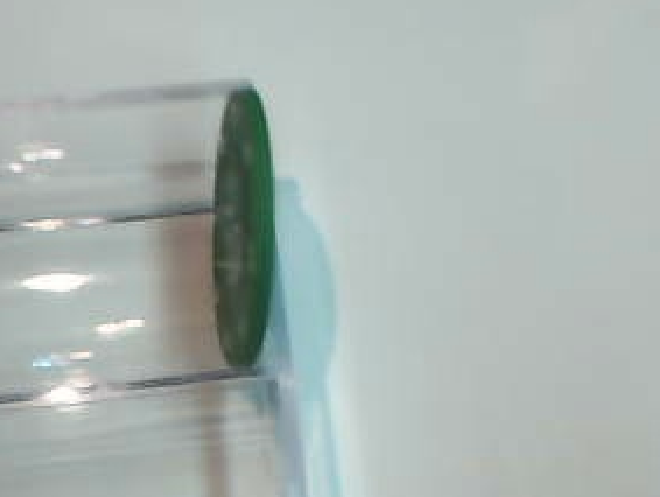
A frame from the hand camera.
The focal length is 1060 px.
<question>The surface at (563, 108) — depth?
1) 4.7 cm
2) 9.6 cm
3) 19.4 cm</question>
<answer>3</answer>
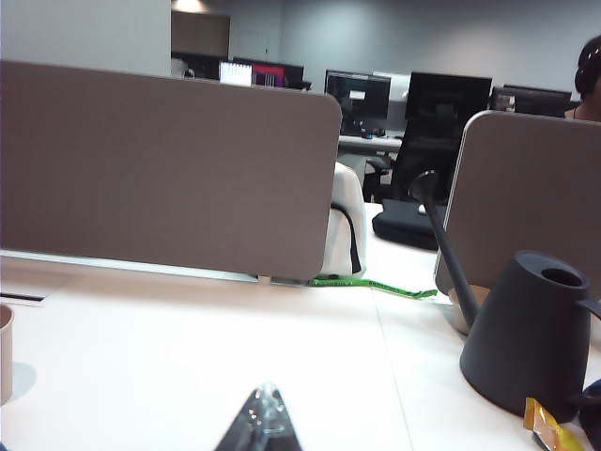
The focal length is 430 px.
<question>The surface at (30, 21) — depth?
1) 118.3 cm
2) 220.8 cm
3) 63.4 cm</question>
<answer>1</answer>
